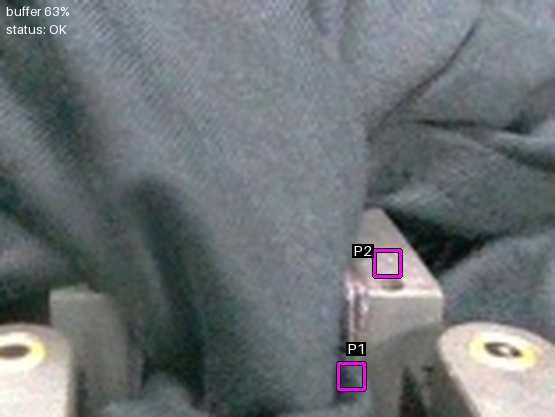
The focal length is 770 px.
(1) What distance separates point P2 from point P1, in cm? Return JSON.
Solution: {"result_cm": 1.6}
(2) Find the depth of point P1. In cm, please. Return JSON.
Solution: {"result_cm": 7.9}
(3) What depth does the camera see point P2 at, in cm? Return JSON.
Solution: {"result_cm": 9.0}
